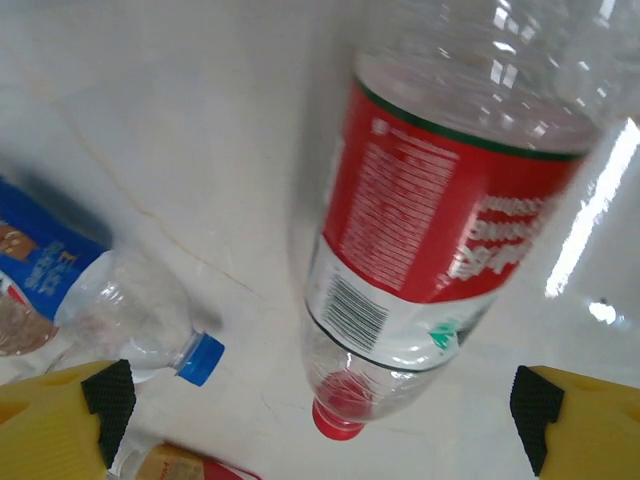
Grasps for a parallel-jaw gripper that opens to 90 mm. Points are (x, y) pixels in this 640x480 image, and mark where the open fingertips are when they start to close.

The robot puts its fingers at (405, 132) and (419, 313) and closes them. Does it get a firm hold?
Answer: No

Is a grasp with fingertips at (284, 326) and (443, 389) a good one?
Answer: No

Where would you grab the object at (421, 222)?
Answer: [[293, 241], [503, 310]]

